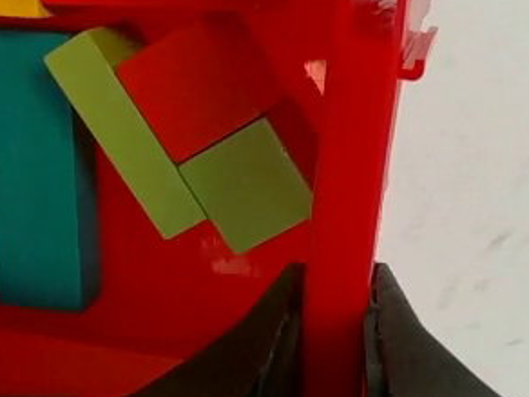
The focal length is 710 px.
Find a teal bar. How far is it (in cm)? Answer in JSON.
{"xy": [35, 144], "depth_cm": 17.2}
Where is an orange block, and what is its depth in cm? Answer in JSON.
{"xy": [189, 82], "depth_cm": 15.4}
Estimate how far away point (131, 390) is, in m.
0.186
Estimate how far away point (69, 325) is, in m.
0.188
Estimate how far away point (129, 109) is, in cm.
15.6
